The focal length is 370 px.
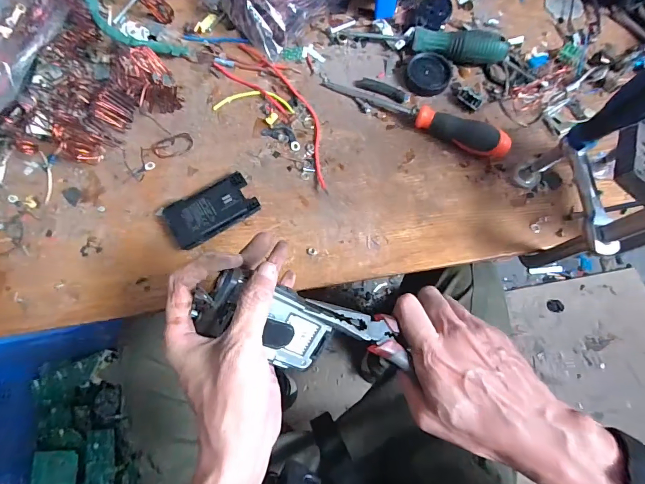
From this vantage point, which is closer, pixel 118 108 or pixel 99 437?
pixel 118 108

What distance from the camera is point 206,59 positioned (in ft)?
1.469

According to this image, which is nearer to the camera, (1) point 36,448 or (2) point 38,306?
(2) point 38,306

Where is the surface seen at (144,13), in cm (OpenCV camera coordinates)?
(-22.9, -29.5, 47.0)

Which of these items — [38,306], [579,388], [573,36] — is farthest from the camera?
[579,388]

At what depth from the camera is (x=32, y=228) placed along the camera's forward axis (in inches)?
15.09

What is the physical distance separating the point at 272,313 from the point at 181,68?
0.337 metres

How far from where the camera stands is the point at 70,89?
0.393 m

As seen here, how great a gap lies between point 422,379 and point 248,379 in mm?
135

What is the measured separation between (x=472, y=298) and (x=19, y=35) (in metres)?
0.634

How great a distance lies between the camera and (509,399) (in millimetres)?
262

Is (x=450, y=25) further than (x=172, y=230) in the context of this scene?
Yes

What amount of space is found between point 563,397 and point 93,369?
1.247m

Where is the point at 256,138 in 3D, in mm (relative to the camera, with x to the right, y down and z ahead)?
(-75, -118, 417)

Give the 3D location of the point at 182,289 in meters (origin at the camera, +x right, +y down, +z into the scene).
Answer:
(-0.097, 0.033, 0.254)

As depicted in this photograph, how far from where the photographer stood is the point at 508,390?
0.872 feet

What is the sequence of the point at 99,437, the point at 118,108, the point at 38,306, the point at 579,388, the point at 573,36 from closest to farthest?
the point at 38,306
the point at 118,108
the point at 573,36
the point at 99,437
the point at 579,388

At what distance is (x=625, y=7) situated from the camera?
18.24 inches

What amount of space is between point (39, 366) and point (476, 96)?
1.122 meters

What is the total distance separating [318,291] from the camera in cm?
116.2

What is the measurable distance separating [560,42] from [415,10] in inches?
7.32

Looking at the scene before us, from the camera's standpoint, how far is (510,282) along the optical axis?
3.678 ft

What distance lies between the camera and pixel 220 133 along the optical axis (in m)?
0.420
